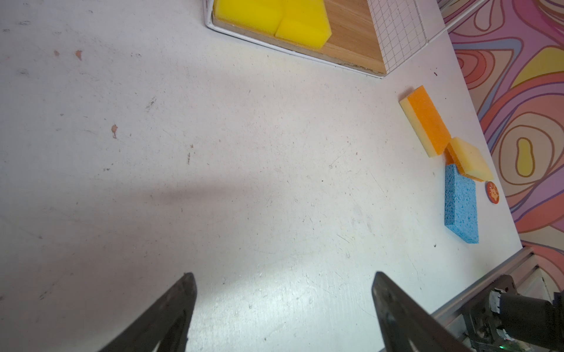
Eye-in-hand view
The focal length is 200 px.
In a y-up frame laid over the photo, is the y component of the offset vector from the bright yellow foam sponge near 418,106 toward the light blue sponge near 461,211 positive or negative?
1) negative
2) positive
-> 1)
Compared with panning right, does panning the camera left carry more or less chance of the light blue sponge near 461,211 blocking the middle of the view?
1) more
2) less
-> 2)
